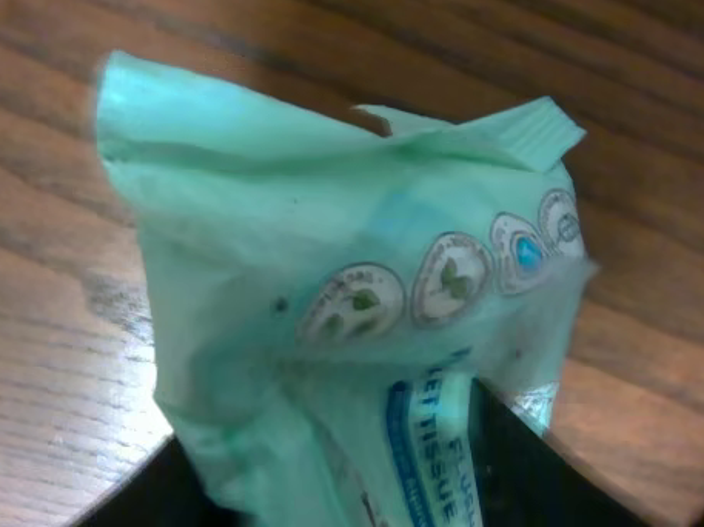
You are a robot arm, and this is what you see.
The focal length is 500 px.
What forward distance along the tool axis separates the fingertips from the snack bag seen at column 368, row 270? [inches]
about 0.3in
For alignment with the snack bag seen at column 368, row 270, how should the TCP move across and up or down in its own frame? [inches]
0.2in to the right / 1.2in up
